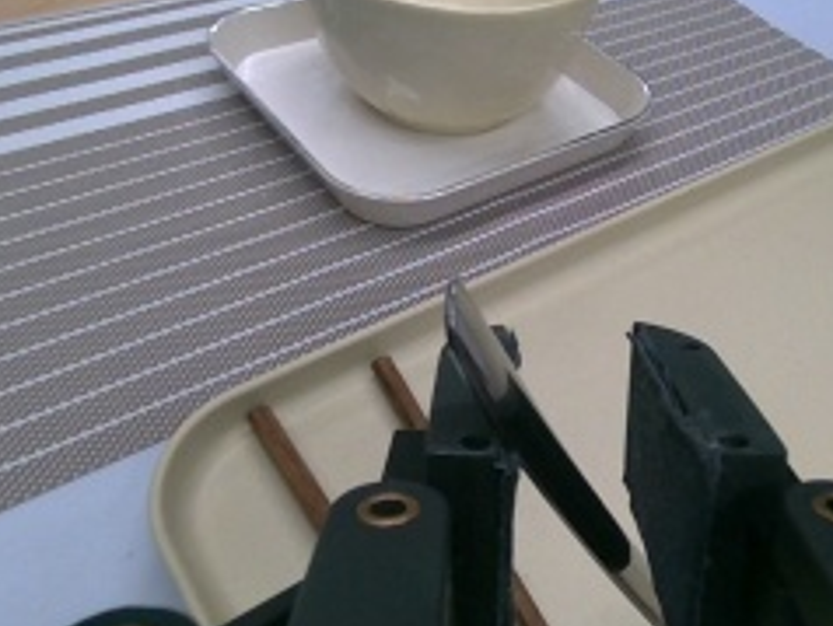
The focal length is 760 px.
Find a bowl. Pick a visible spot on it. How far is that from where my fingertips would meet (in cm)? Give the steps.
Where the fingertips would meet: pixel (561, 389), depth ~ 11.2 cm
Bowl: pixel (460, 22), depth ~ 24.7 cm
Forward = object depth - fingertip depth = 24.7 - 11.2 = 13.5 cm
Right of the fingertips ~ -2.0 cm
Down from the fingertips ~ -11.2 cm
Total distance = sqrt(forward**2 + right**2 + down**2) = sqrt(13.5**2 + (-2.0)**2 + (-11.2)**2) = 17.7 cm
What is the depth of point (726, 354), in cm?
24.6
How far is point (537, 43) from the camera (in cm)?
26.7
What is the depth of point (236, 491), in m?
0.195
